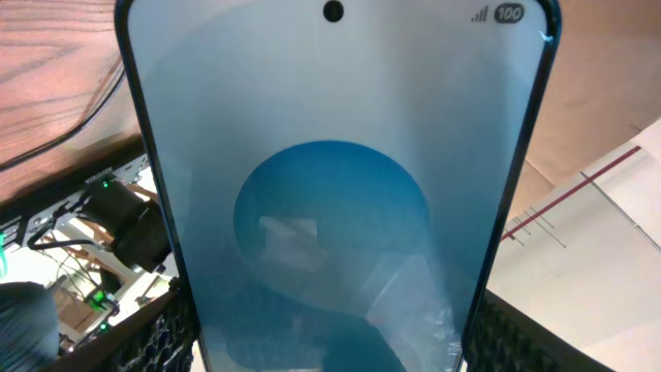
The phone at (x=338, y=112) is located 5.7 cm from the end effector's fingertips.
